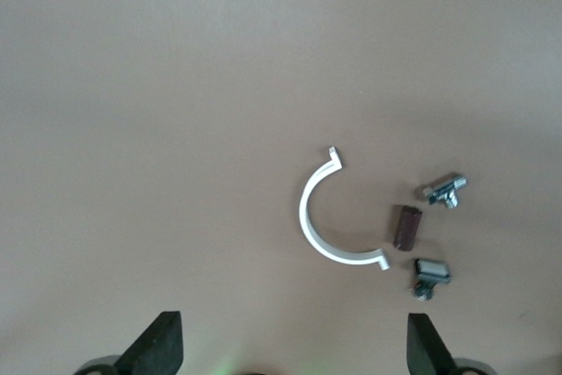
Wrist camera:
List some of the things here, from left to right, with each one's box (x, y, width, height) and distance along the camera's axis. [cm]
1. white curved plastic part: [299, 147, 90, 123], 53.0 cm
2. dark brown cylinder: [393, 206, 29, 46], 53.9 cm
3. silver metal fitting: [412, 259, 40, 41], 56.3 cm
4. silver metal fitting: [423, 174, 44, 35], 52.7 cm

